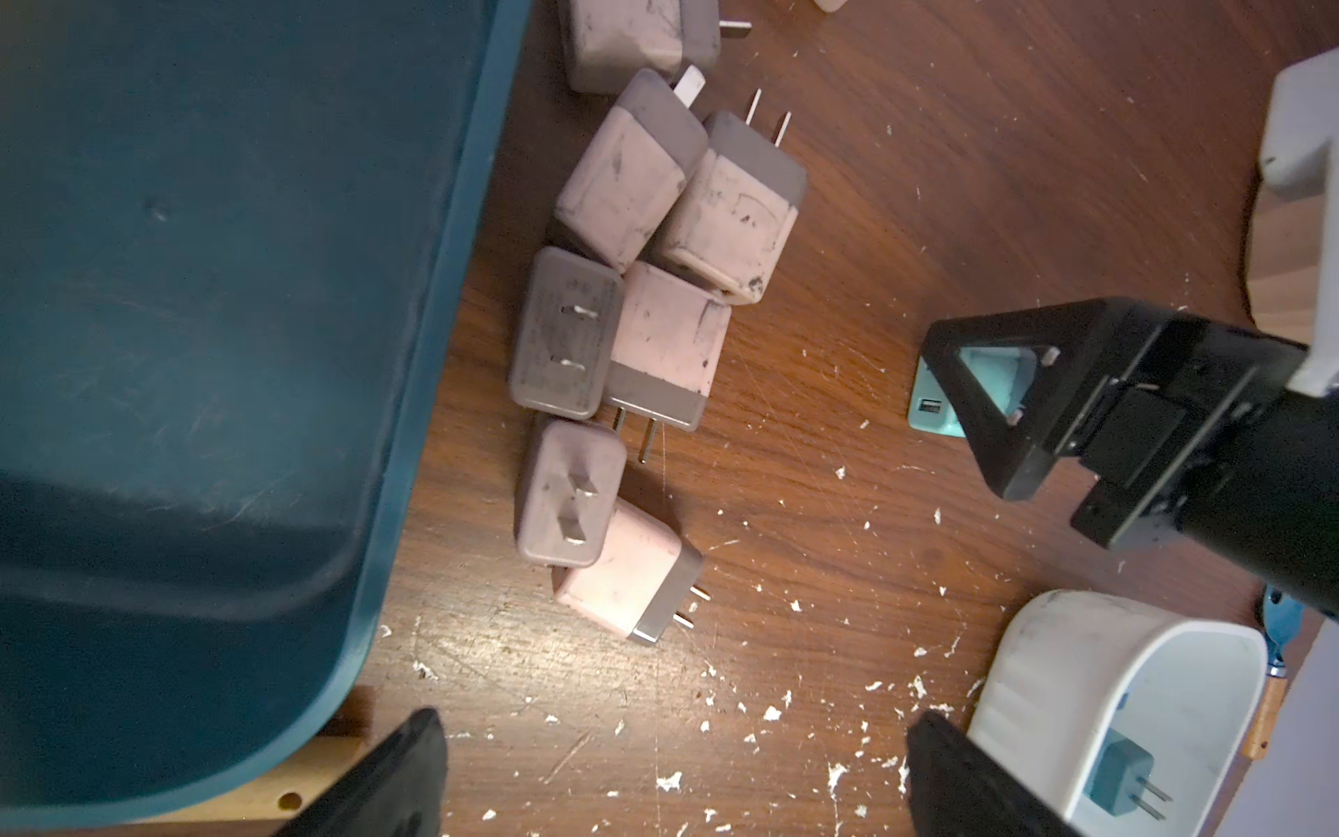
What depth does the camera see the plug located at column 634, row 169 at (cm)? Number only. 13.0
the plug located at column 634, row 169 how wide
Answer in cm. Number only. 2.8
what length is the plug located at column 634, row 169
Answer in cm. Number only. 6.5
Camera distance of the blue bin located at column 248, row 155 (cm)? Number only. 13.4
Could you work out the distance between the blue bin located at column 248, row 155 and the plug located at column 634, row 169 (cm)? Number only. 11.1
